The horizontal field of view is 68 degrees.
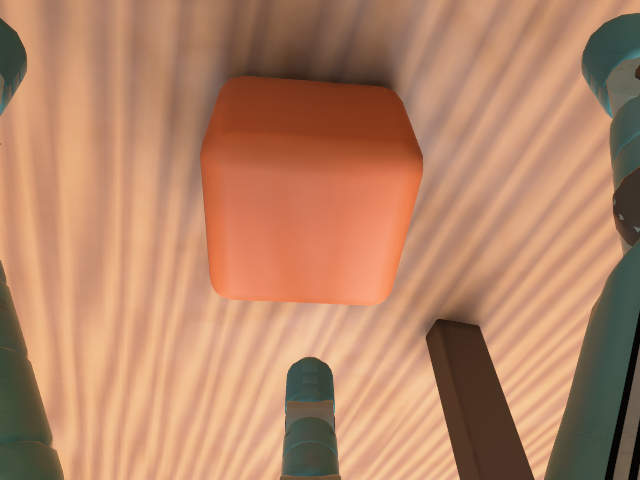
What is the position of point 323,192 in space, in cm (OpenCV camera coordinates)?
(0.1, -1.2, 12.4)

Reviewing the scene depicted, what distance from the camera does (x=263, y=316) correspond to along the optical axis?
0.230m

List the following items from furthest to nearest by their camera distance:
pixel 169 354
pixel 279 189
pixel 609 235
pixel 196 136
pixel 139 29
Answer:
pixel 169 354 > pixel 609 235 > pixel 196 136 > pixel 139 29 > pixel 279 189

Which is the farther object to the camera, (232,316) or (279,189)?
(232,316)

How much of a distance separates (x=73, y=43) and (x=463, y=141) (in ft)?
0.435

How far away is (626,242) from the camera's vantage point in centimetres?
7.1

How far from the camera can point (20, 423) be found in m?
0.053

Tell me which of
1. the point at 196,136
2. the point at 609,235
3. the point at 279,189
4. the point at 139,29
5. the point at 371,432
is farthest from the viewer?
the point at 371,432

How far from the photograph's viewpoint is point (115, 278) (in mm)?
211

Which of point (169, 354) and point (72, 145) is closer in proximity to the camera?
point (72, 145)

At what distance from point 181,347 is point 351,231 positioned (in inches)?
5.84

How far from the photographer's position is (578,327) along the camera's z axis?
242 millimetres

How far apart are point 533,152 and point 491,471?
11.9cm

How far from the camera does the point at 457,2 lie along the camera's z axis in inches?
5.59

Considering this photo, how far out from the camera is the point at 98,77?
0.154 meters

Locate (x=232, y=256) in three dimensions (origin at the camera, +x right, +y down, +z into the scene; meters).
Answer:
(-0.025, 0.005, 0.138)

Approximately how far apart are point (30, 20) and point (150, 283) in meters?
0.112

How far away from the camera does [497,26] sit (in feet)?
0.481

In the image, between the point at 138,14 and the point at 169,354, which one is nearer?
the point at 138,14

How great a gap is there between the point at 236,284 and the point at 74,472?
0.277m

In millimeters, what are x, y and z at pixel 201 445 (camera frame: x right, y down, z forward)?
(-77, 134, 310)

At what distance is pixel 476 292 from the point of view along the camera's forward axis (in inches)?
8.79

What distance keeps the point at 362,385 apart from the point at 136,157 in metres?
0.174
